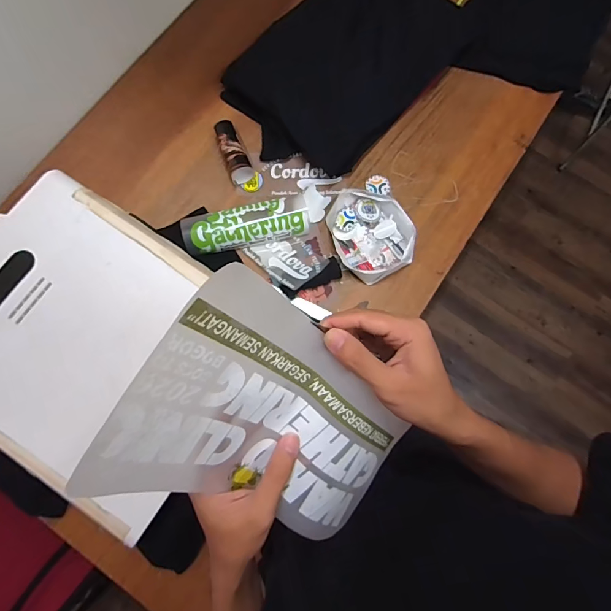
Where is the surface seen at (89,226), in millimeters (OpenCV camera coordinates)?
(-367, -135, 636)

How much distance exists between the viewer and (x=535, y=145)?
5.535 feet

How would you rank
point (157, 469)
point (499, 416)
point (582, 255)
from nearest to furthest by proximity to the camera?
point (157, 469) → point (499, 416) → point (582, 255)

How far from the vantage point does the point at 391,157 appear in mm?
868

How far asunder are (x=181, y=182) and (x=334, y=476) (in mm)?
755

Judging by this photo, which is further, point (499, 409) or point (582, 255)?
point (582, 255)

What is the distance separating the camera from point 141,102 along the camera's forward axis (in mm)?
910

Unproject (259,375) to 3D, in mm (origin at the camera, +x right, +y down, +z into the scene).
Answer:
(-32, 48, 260)

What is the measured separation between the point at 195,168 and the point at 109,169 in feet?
0.63

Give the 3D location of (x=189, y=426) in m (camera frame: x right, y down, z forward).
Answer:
(-0.074, 0.077, 0.239)

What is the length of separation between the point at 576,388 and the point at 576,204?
0.86 meters

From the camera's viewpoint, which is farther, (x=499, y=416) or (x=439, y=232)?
(x=499, y=416)

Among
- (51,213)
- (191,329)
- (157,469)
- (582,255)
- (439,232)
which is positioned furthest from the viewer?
(582,255)

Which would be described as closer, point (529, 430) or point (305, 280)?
point (305, 280)

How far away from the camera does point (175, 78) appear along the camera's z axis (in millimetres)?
929

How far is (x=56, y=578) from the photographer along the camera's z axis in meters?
0.86

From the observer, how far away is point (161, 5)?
938mm

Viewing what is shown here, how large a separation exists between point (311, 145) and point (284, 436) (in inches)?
28.36

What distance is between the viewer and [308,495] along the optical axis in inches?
12.54

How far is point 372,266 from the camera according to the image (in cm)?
80.1

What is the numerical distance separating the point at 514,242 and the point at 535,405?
2.296 feet

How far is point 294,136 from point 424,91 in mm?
352

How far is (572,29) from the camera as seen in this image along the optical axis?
1.19 m
